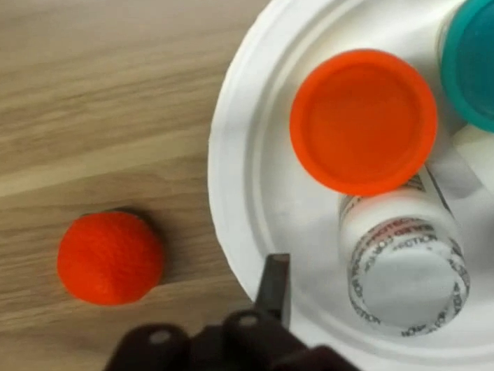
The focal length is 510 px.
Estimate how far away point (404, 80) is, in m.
0.174
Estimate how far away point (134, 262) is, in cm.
22.3
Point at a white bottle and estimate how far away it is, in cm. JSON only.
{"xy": [400, 243], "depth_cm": 16.2}
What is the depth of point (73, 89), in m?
0.230
